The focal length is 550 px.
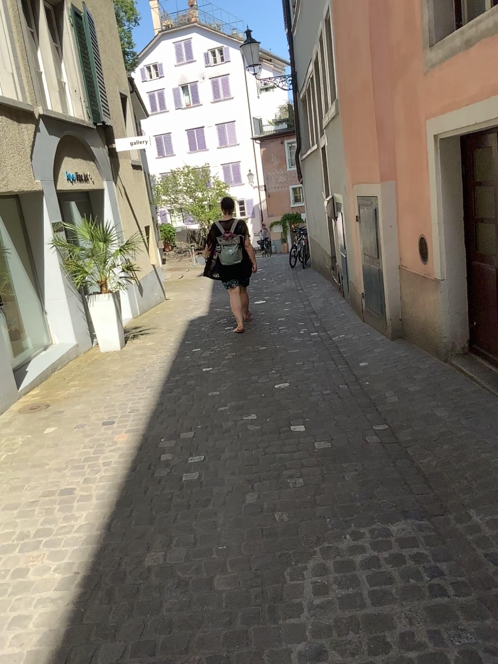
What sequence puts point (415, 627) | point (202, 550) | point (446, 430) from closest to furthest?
1. point (415, 627)
2. point (202, 550)
3. point (446, 430)

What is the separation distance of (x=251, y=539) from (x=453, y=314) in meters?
2.56

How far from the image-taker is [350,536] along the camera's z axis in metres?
2.33

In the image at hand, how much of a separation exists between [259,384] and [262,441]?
114 cm

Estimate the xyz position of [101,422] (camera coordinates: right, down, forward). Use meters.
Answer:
(-1.09, 0.68, 4.05)

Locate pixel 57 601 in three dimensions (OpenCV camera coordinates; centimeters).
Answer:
(-74, 105, 213)

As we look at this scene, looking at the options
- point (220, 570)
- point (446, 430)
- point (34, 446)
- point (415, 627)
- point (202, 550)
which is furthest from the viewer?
point (34, 446)

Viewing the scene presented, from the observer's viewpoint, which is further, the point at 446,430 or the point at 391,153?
the point at 391,153

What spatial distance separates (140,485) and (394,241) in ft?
10.3

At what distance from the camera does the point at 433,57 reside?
369 centimetres

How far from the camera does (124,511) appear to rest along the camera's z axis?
9.03 feet

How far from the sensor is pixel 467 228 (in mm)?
3979

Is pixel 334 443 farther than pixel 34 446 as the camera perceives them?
No

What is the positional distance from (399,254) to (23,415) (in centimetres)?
346

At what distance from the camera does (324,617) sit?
1899 millimetres

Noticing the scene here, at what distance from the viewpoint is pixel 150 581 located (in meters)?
2.19

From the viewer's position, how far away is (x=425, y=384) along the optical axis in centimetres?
400

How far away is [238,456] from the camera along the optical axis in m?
3.23

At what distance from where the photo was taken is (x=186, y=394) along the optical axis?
448 cm

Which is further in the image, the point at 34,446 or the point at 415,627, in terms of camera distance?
the point at 34,446

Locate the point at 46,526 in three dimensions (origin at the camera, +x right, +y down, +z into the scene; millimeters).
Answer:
(-989, 956, 2695)

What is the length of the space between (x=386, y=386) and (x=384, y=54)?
2774 mm

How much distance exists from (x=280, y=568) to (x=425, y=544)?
1.94 feet
